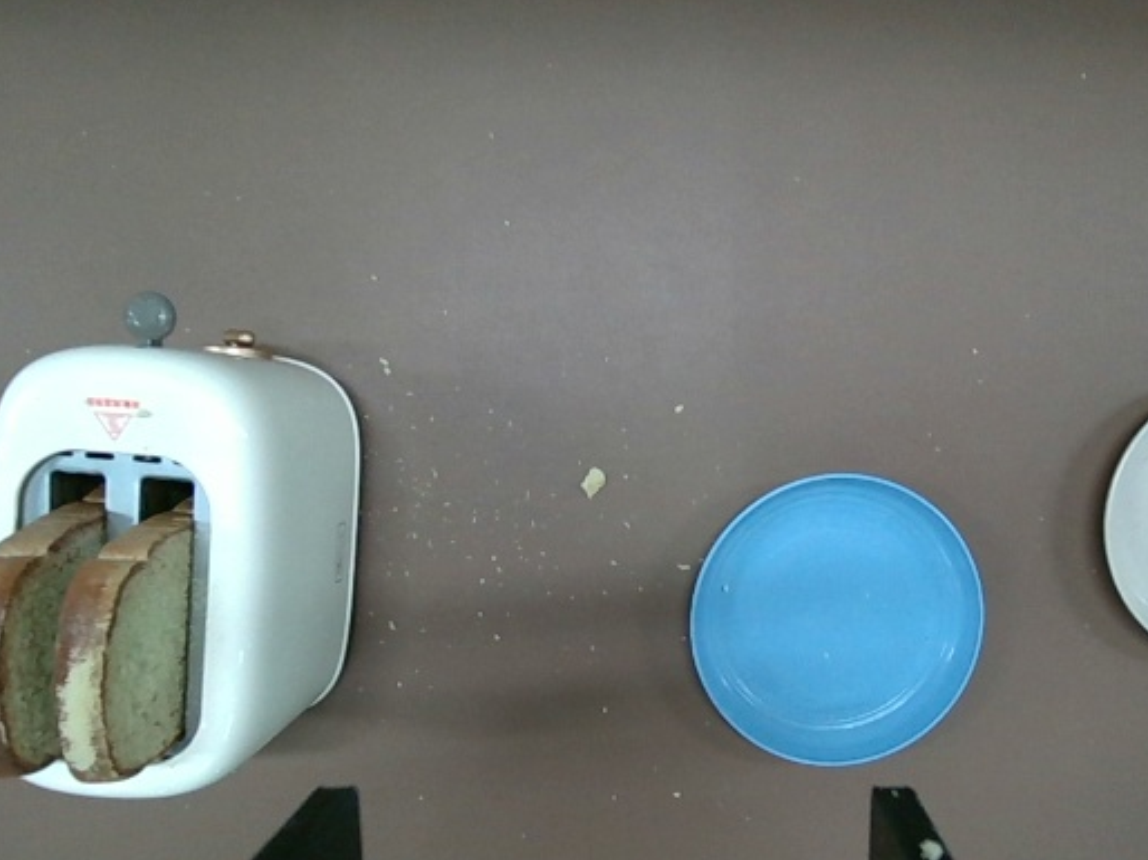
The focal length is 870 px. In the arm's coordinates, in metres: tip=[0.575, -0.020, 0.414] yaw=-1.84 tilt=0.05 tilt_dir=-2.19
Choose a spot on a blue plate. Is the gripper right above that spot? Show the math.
Blue plate: pixel (836, 619)
Spot straight below the gripper: (630, 506)
Gap right in the picture ≈ 0.139 m
Gap up in the picture ≈ -0.081 m
Picture right, in the arm's axes = (cos(yaw), sin(yaw)) = (cos(-1.84), sin(-1.84)) = (-0.266, -0.964)
Picture up, in the arm's axes = (-sin(yaw), cos(yaw)) = (0.964, -0.266)
Move = gap right × picture right + gap up × picture up = 0.139 × (-0.266, -0.964) + (-0.081) × (0.964, -0.266) = (-0.115, -0.112) m
New position = tip + move = (0.575, -0.020) + (-0.115, -0.112) = (0.460, -0.132) m
Distance to move = √((-0.115)² + (-0.112)²) = 0.161 m
Lined up (within 0.02 m)? 0.161 ≥ 0.02, so no
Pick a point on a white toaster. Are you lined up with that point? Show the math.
White toaster: pixel (273, 526)
Spot straight below the gripper: (630, 506)
Gap right in the picture ≈ -0.178 m
Gap up in the picture ≈ 0.015 m, after correcting for the viewing angle (in raw pixels, the point is below the landing spot)
Picture right, in the arm's axes = (cos(yaw), sin(yaw)) = (cos(-1.84), sin(-1.84)) = (-0.266, -0.964)
Picture up, in the arm's axes = (-sin(yaw), cos(yaw)) = (0.964, -0.266)
Move = gap right × picture right + gap up × picture up = -0.178 × (-0.266, -0.964) + 0.015 × (0.964, -0.266) = (0.062, 0.168) m
New position = tip + move = (0.575, -0.020) + (0.062, 0.168) = (0.637, 0.148) m
Distance to move = √(0.062² + 0.168²) = 0.179 m
Lined up (within 0.02 m)? 0.179 ≥ 0.02, so no
